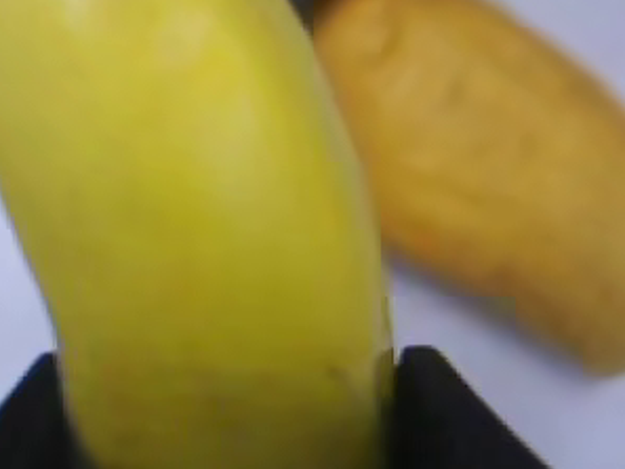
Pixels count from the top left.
estimated depth of the banana at pixel (165, 181)	85mm
the spot at (569, 400) depth from viewpoint	303mm
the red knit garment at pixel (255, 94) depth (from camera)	Red knit garment not found
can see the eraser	No
